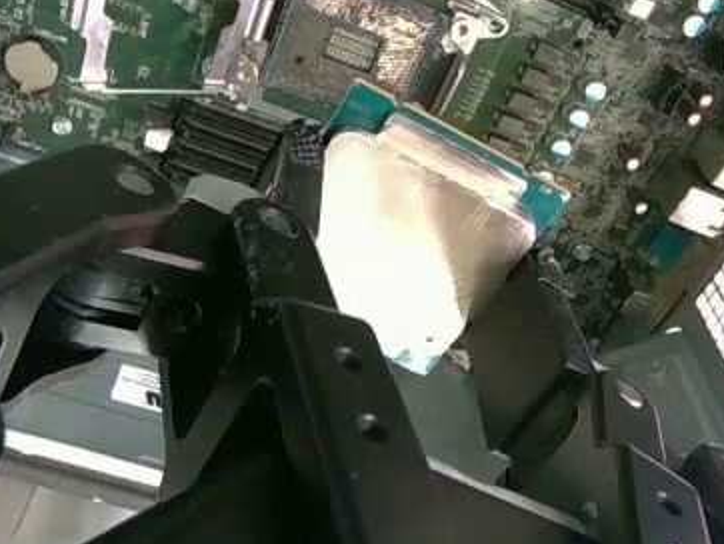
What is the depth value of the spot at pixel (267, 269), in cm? About 10.1 centimetres.
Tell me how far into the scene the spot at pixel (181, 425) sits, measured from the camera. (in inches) The depth is 4.1 inches.
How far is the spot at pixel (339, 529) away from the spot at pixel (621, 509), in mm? Close to 40 millimetres.
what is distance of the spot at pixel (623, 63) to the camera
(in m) Roughly 0.303 metres.
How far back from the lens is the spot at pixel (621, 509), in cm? I'd say 9.0 centimetres.
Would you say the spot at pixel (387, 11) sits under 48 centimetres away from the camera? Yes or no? yes
